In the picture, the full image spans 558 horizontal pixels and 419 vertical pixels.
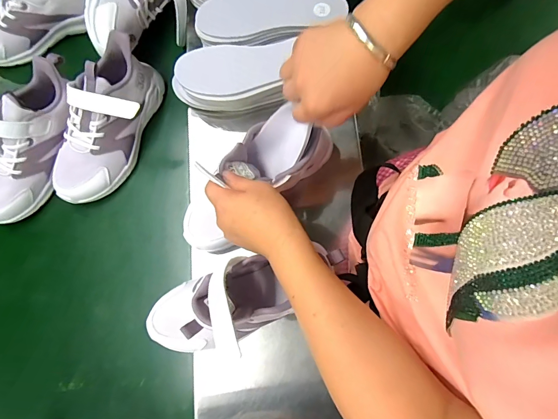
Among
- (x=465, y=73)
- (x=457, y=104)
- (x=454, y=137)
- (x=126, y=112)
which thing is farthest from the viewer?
(x=465, y=73)

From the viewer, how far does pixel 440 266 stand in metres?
0.246

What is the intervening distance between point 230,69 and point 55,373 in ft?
1.481

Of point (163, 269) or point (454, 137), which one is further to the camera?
point (163, 269)

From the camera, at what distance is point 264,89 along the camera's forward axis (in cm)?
43.6

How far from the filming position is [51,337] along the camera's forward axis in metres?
0.450

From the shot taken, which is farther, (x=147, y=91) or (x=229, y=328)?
(x=147, y=91)

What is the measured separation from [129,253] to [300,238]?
0.284m

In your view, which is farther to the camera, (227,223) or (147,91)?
(147,91)

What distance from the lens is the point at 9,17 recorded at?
48.4 cm

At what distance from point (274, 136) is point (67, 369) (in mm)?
399

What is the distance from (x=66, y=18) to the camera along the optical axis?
516mm

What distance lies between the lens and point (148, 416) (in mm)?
428

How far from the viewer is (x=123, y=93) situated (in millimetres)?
449

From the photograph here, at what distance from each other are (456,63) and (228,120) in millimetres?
1485

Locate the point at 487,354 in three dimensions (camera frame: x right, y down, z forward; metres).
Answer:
(0.098, 0.068, 0.161)

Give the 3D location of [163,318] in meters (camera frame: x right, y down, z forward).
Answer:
(-0.128, 0.121, 0.377)

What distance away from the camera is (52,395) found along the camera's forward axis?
433 millimetres

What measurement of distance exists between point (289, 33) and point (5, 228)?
0.467 metres

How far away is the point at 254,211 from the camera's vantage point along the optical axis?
30.4 centimetres

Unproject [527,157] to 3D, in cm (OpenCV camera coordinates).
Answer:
(12.7, -2.6, 17.4)

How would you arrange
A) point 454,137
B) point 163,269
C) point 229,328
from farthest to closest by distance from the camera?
point 163,269 → point 229,328 → point 454,137

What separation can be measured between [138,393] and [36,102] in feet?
1.314
